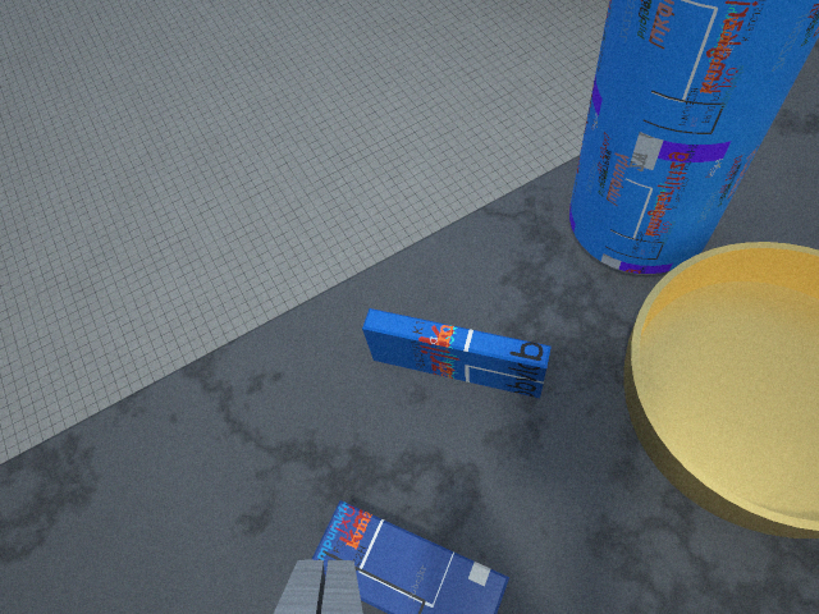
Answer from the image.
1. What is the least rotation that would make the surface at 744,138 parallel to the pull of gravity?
about 0°
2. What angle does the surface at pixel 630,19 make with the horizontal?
about 90°
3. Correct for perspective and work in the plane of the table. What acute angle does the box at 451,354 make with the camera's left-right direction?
about 16°
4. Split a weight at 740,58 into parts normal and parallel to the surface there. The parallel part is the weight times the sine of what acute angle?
about 90°
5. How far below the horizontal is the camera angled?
about 61°
